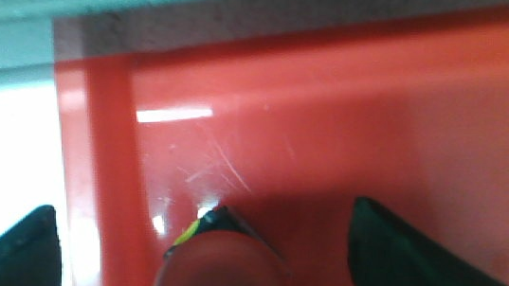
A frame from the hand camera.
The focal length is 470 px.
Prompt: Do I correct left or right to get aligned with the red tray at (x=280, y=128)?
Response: Should be right.

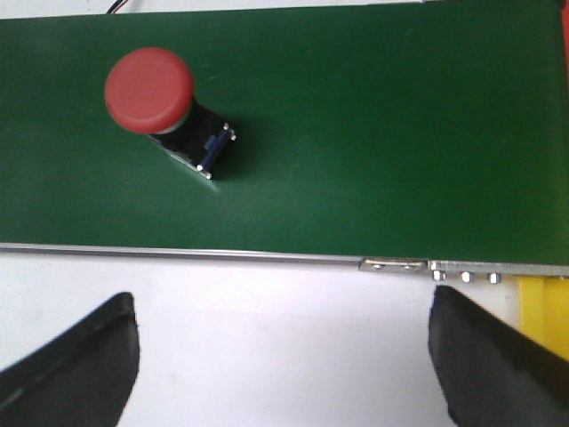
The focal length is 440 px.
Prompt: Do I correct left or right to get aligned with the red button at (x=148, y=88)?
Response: Should be left.

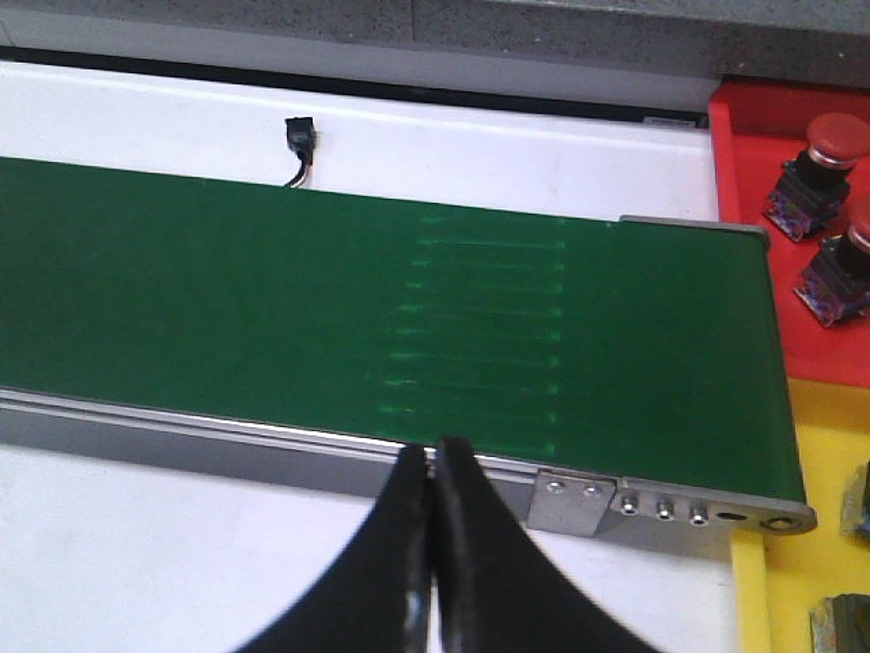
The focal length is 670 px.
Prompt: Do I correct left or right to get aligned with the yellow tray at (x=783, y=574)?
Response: Should be right.

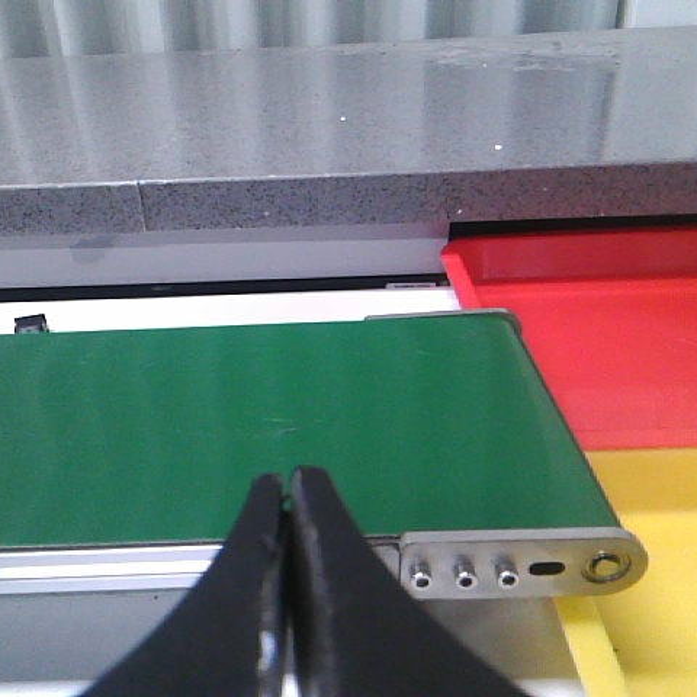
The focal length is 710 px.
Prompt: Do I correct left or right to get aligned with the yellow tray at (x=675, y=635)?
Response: Should be right.

